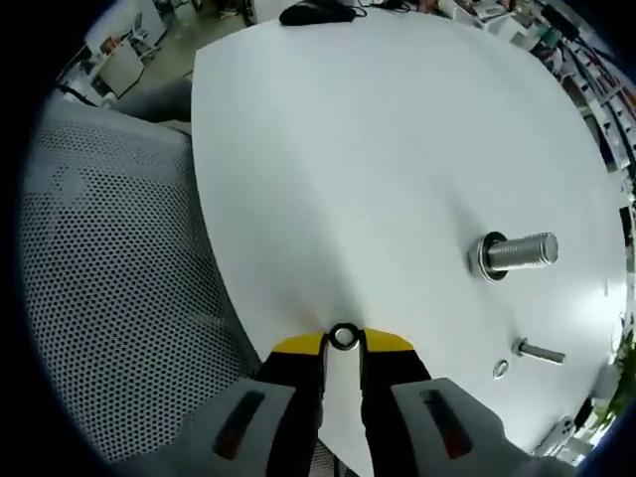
the white table seen at (x=397, y=148) depth ... 14.8 centimetres
depth at point (x=286, y=219) ... 13.6 centimetres
point (x=248, y=97) z-depth ... 15.3 centimetres
Distance (the white table seen at (x=397, y=148), point (x=248, y=97)) ... 14.5 centimetres
